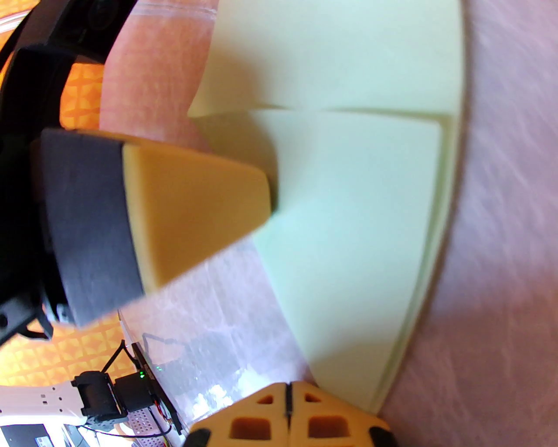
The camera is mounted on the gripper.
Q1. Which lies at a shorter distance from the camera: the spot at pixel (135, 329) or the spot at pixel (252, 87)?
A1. the spot at pixel (252, 87)

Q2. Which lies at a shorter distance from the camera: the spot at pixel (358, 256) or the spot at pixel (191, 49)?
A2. the spot at pixel (358, 256)

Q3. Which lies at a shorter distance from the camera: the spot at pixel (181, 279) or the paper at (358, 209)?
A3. the paper at (358, 209)

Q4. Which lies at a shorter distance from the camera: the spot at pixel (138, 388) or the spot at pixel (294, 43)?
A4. the spot at pixel (294, 43)

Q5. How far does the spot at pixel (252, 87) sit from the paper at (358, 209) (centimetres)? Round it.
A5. 5cm

